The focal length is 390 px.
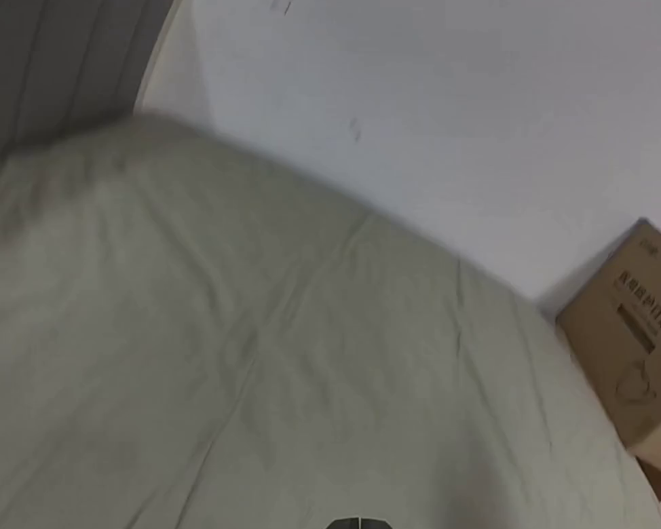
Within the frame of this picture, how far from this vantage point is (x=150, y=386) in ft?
0.984

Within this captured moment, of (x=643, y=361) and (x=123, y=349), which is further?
(x=643, y=361)

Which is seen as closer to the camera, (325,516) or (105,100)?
(325,516)

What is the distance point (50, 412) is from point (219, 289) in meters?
0.247

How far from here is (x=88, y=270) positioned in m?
0.375

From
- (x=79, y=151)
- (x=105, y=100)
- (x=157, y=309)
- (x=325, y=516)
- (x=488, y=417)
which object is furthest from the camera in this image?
(x=105, y=100)

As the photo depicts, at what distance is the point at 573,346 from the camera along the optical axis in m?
1.060

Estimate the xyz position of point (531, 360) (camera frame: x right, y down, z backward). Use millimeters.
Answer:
(452, 199, -764)

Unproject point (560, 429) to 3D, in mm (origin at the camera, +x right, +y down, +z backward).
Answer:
(429, 288, -579)

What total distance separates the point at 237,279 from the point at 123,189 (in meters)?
0.252

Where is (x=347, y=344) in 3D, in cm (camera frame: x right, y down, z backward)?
(2.1, 10.1, -47.9)

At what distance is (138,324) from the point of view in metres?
0.350

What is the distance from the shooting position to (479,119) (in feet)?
3.146

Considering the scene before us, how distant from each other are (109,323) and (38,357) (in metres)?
0.080

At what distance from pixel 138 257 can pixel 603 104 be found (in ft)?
3.885

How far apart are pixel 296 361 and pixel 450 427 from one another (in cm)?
21.6

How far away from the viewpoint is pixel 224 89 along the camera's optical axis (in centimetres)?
96.7

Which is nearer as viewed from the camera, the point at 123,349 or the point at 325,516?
the point at 325,516

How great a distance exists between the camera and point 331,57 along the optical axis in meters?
0.919

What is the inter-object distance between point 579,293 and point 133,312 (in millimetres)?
1327

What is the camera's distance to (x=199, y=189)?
2.140 ft

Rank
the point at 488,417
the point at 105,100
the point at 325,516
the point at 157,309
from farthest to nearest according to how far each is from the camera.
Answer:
the point at 105,100 → the point at 488,417 → the point at 157,309 → the point at 325,516

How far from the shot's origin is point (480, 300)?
2.893ft
